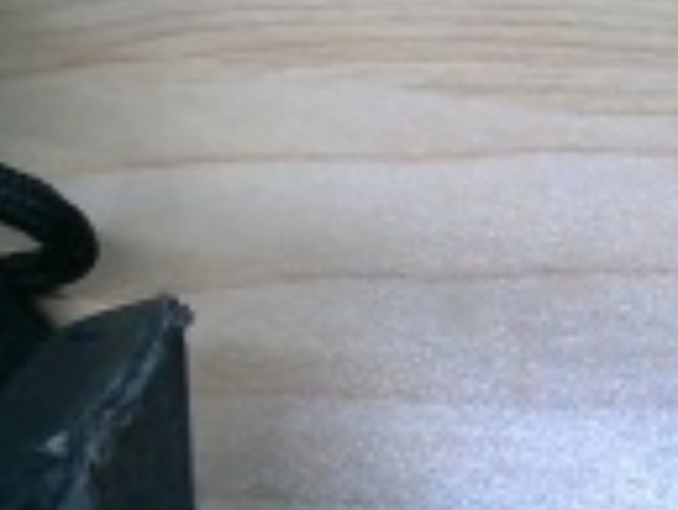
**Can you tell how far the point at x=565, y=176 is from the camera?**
129 mm.

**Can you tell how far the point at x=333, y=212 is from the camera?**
128 mm.

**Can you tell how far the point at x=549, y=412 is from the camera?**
113 mm.

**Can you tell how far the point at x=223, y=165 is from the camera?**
132 mm.

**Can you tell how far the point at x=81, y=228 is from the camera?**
117 mm.

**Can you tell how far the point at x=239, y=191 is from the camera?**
130 mm.

